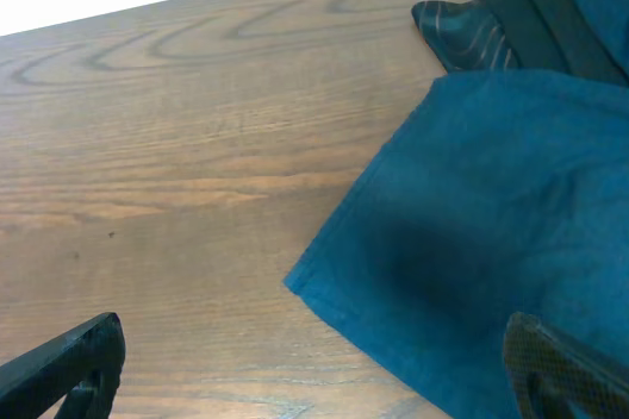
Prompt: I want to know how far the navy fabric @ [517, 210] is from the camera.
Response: 30.5 centimetres

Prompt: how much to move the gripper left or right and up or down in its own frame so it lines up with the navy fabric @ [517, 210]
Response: 16.2 centimetres to the right, 6.0 centimetres down

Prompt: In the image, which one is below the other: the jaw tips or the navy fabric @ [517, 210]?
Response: the jaw tips

